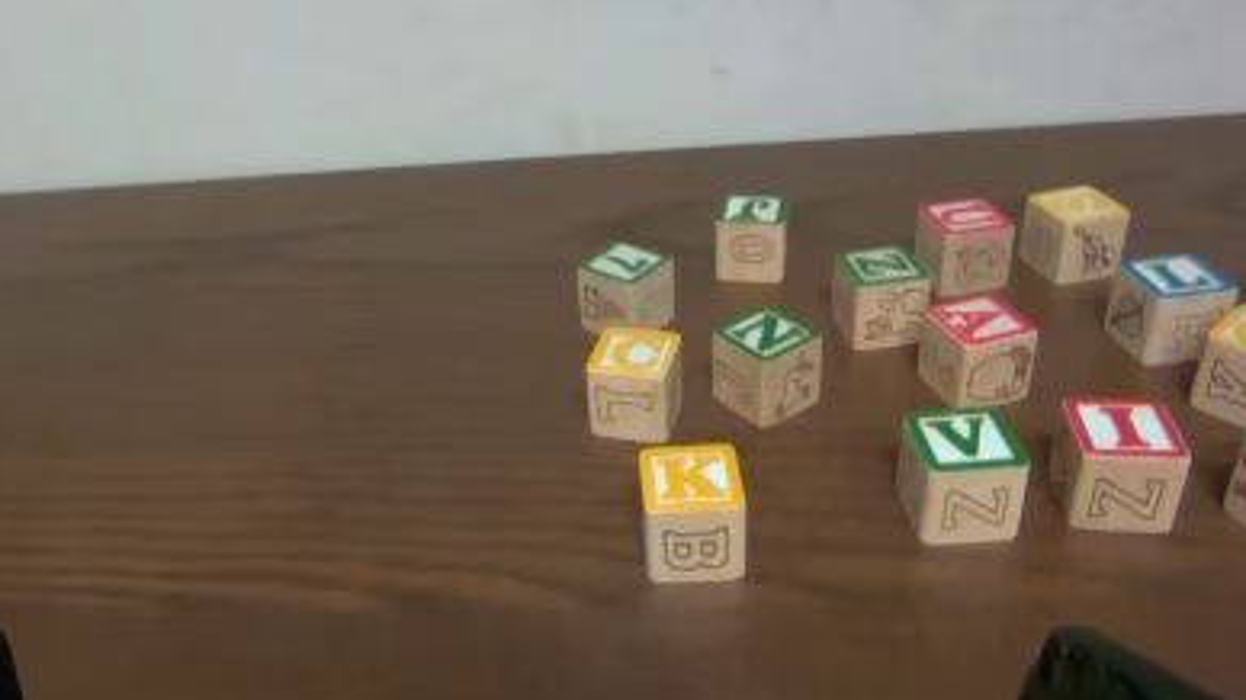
### Could you estimate how far the yellow-faced cube located at column 692, row 492 is from the camera in mm? Return JSON.
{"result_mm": 313}

### Find the true width of the yellow-faced cube located at column 692, row 492. [mm] Return JSON.
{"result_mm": 29}

